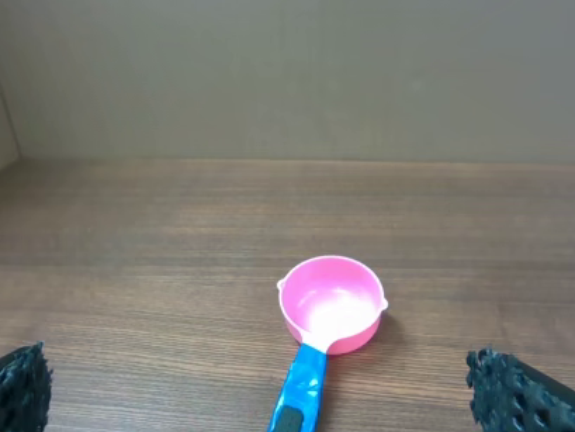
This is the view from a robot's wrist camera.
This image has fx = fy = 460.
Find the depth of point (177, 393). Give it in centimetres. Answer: Close to 29.8 centimetres.
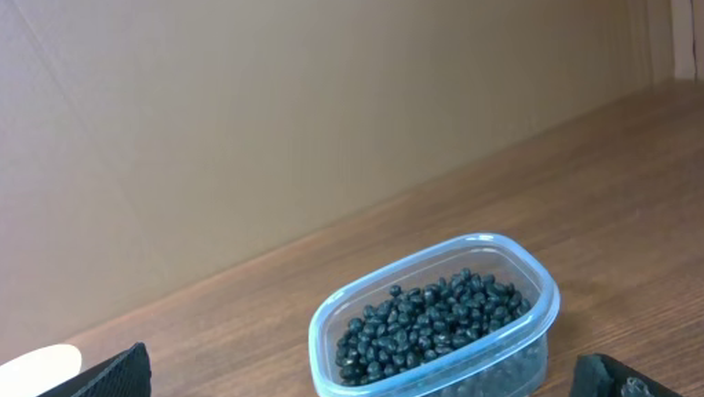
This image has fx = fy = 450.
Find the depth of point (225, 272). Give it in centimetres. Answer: Close to 63.8 centimetres.
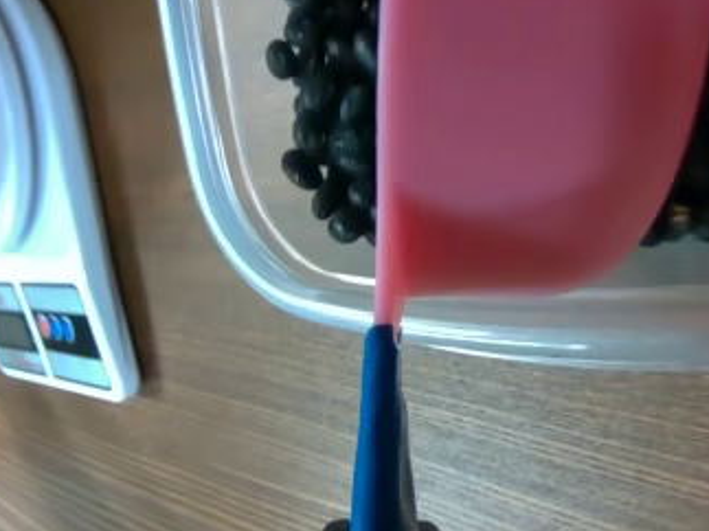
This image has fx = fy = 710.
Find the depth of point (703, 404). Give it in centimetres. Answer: Close to 17.0 centimetres.
